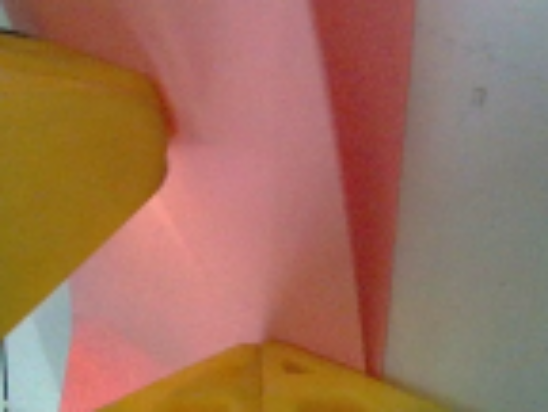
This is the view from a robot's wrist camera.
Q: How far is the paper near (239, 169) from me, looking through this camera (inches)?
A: Roughly 2.9 inches.
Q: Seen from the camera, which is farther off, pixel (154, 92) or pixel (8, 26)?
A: Pixel (8, 26).
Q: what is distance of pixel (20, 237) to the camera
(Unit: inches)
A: Roughly 2.3 inches.
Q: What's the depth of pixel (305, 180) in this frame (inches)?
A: Roughly 2.6 inches.
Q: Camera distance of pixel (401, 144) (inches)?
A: Roughly 2.3 inches.
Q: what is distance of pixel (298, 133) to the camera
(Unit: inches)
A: Roughly 2.5 inches.
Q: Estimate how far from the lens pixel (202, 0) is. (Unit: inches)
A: Roughly 2.7 inches.
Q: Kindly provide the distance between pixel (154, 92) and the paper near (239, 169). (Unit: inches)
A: Roughly 0.8 inches.
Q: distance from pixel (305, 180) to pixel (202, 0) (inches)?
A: Roughly 1.2 inches.
